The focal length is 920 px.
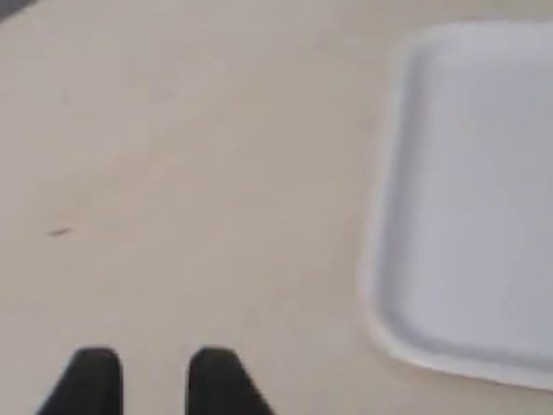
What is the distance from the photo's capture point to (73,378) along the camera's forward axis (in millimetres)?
104

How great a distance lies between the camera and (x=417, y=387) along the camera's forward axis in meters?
0.372

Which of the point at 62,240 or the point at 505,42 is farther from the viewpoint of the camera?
the point at 505,42

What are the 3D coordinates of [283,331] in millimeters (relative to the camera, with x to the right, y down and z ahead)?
(2, 53, 397)

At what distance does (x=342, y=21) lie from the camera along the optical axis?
0.523 metres

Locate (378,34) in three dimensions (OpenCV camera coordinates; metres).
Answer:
(0.055, -0.094, 0.509)

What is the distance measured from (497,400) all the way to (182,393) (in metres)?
0.122

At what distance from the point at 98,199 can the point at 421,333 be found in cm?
17.5

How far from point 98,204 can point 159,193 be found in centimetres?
3.2

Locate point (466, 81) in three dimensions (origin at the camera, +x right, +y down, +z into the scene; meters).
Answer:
(0.092, -0.062, 0.469)

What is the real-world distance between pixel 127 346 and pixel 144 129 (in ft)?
0.447

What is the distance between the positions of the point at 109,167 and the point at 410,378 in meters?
0.190

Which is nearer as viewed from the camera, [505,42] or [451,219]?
[451,219]

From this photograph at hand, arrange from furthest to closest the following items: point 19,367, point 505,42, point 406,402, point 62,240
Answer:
point 505,42, point 62,240, point 19,367, point 406,402

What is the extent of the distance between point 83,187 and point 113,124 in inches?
1.84

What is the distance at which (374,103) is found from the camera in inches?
18.74

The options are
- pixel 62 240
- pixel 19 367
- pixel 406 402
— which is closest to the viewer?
pixel 406 402

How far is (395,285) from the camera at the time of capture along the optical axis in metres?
0.401

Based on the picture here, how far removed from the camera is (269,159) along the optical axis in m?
0.462

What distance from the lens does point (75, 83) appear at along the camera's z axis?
0.524 m

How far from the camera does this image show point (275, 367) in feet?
1.268

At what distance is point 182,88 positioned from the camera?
507 millimetres
